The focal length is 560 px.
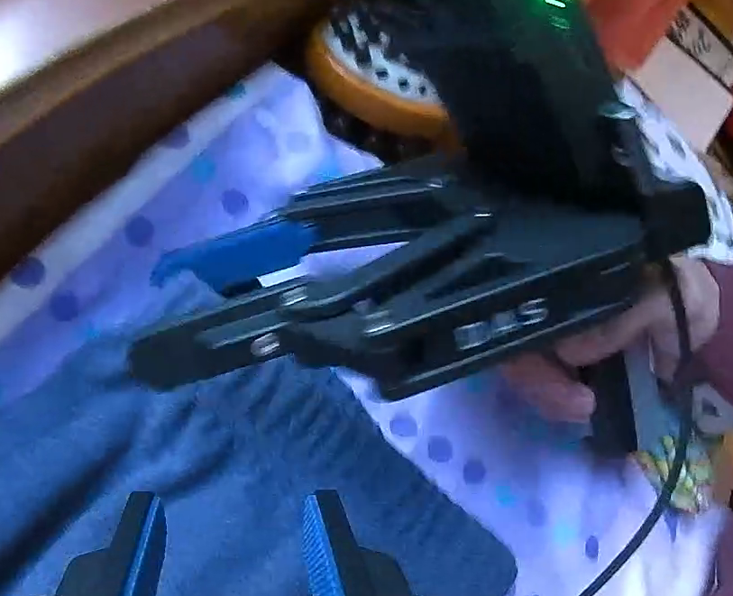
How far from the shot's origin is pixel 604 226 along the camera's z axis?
141 millimetres

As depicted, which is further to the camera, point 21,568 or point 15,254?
point 15,254

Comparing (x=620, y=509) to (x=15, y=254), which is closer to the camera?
(x=15, y=254)

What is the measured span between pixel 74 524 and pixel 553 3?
0.632ft

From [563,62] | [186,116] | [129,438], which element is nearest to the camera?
[563,62]

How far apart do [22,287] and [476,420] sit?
0.598ft

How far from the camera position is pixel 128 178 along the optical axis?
7.81 inches

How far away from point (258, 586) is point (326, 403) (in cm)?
6.8

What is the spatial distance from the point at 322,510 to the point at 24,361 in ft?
0.38

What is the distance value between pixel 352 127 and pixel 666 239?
173 mm

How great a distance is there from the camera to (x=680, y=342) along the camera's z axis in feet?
0.64

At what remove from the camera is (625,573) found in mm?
231

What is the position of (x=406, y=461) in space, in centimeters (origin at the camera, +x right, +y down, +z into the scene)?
(1.6, 5.9, 19.8)

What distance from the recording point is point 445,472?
0.692ft

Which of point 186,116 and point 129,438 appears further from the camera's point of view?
point 186,116

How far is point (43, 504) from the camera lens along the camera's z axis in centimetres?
13.6

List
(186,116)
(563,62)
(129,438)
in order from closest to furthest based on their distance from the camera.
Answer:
(563,62)
(129,438)
(186,116)

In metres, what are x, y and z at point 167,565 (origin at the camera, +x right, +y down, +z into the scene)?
(-0.058, 0.081, 0.145)

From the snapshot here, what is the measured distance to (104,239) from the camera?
18.3 centimetres

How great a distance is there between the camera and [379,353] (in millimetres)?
131

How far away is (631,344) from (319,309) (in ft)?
0.41

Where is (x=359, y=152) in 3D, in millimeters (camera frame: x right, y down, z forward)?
(-1, -69, 260)

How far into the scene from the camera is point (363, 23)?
26.8 centimetres
